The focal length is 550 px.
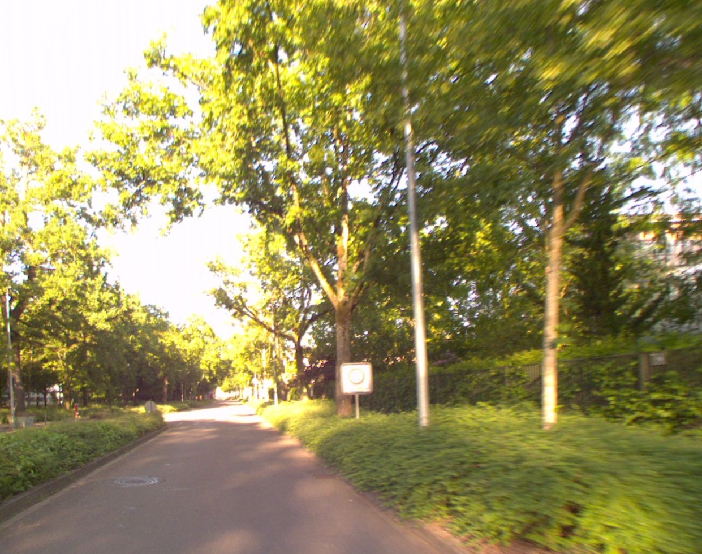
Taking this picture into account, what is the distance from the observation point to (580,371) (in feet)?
42.9

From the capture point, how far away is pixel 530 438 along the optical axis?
5781 millimetres

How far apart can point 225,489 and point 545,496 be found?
17.3ft

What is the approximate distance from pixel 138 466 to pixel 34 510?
4508 mm

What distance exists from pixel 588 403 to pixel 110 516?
1019 cm

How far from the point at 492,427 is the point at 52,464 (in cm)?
678

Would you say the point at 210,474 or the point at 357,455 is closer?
the point at 357,455

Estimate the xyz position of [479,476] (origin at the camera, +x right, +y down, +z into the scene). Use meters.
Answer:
(1.23, 1.92, 5.40)

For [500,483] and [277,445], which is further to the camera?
[277,445]

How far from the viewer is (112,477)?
9309 mm

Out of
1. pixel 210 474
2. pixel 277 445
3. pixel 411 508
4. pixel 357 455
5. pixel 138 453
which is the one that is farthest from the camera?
pixel 277 445

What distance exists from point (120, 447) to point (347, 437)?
7.12 m

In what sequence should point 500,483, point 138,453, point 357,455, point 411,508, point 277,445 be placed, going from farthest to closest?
point 277,445 > point 138,453 > point 357,455 > point 411,508 > point 500,483

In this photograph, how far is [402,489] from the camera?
6.29 meters

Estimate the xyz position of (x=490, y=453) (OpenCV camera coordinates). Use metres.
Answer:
(1.37, 1.76, 5.63)

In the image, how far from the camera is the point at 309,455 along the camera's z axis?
13.2 metres

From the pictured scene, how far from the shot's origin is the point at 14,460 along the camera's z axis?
717 centimetres

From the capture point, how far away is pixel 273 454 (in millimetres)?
13334

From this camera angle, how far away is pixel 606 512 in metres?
4.49

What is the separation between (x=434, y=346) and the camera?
106ft

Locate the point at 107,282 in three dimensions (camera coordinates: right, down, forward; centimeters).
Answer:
(-2058, 17, 4426)

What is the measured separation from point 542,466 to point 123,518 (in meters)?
4.80
